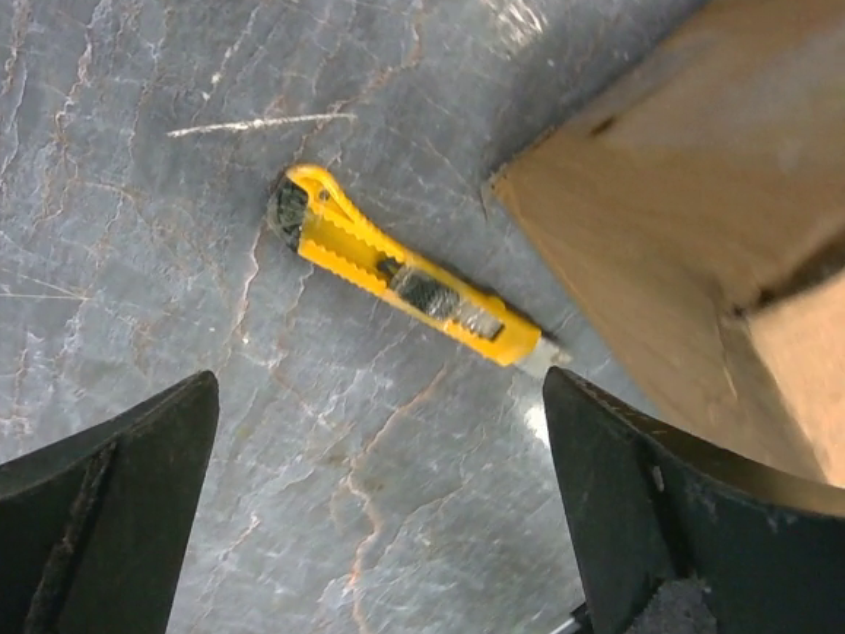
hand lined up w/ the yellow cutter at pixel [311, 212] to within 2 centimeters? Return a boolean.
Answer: False
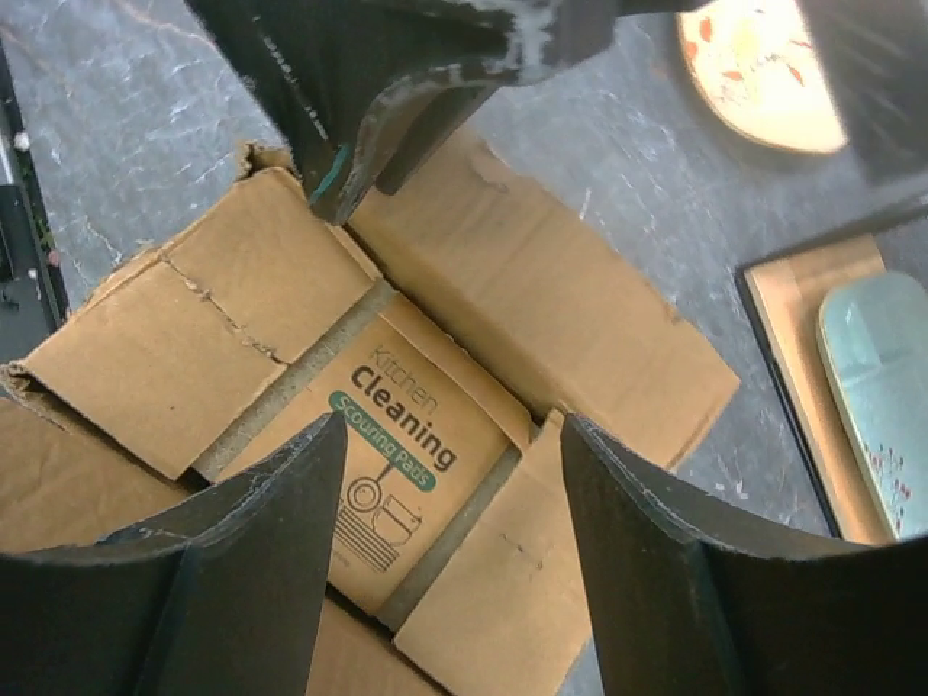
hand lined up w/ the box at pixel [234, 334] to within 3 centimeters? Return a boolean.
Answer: False
